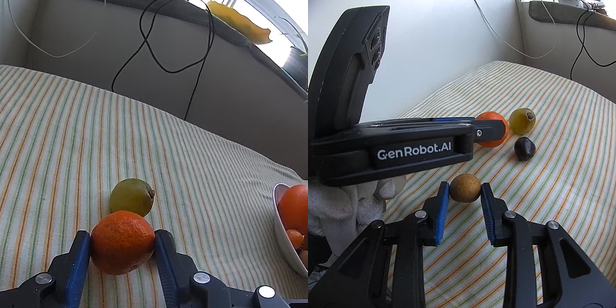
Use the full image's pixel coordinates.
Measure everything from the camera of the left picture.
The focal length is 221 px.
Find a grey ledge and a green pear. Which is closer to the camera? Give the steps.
Grey ledge: at (199, 17), depth ≈ 36.2 cm
Green pear: at (132, 196), depth ≈ 16.0 cm
Depths: 16.0 < 36.2
Closer: green pear
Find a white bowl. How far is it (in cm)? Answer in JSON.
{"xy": [290, 257], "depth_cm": 19.1}
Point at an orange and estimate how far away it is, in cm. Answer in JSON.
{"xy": [122, 242], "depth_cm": 11.1}
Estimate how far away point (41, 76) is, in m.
0.26
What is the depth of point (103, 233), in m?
0.12
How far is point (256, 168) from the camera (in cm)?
34.2
